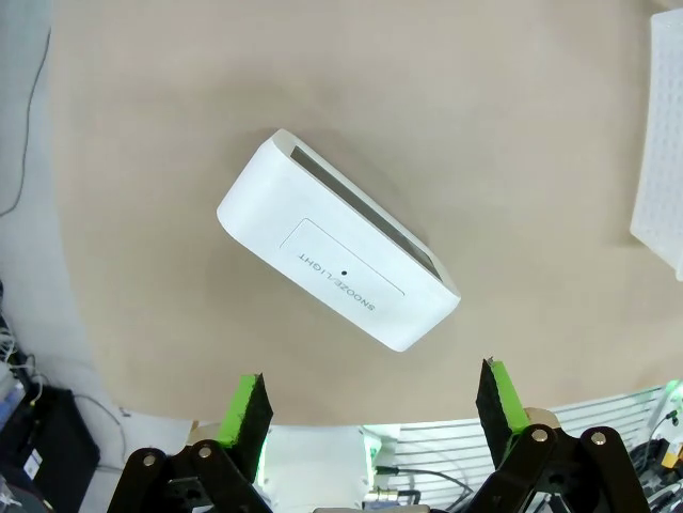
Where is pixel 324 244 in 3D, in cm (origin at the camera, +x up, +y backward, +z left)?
(0.9, -18.6, 0.8)

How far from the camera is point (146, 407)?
1.045ft

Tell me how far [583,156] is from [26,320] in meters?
1.745

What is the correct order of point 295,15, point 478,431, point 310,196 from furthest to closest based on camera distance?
1. point 478,431
2. point 295,15
3. point 310,196

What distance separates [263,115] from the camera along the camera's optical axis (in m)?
0.228

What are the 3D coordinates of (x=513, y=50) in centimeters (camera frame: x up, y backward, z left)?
(14.2, -21.6, -11.6)

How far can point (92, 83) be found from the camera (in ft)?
0.681

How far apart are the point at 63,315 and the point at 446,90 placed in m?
1.485

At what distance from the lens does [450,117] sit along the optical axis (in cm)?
23.5

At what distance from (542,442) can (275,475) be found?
1.390ft

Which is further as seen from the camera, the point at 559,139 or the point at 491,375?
the point at 559,139

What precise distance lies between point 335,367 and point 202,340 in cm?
10.9

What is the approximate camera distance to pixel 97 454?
1.507 m

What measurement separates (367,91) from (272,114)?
0.201ft

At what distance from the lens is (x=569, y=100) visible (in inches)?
9.06

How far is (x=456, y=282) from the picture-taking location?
28.2cm

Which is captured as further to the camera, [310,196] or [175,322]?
[175,322]

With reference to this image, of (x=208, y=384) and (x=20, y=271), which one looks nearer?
(x=208, y=384)

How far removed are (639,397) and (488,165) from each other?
67.3cm

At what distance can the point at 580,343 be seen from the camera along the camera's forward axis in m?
0.317

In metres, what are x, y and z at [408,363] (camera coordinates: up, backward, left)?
(-0.083, -0.309, -0.055)

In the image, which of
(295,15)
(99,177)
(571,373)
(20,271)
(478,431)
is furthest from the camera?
(20,271)

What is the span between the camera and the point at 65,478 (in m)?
1.188
